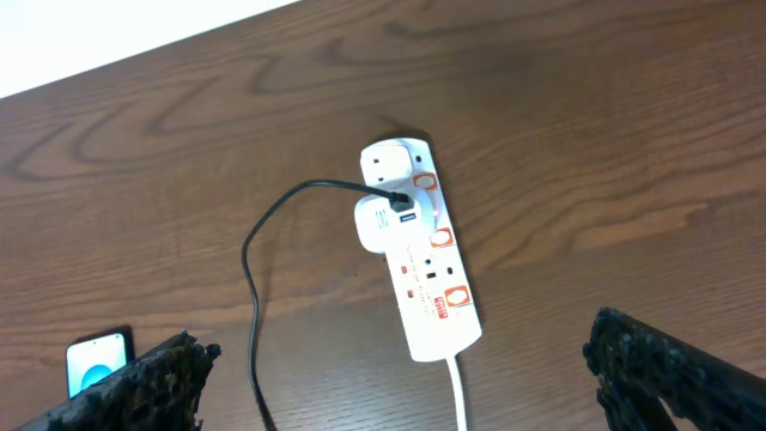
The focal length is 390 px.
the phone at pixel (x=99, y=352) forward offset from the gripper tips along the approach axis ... 238 millimeters
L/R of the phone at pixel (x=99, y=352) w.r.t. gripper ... left
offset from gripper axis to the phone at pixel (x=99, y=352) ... 300 millimeters to the left and 234 millimeters down
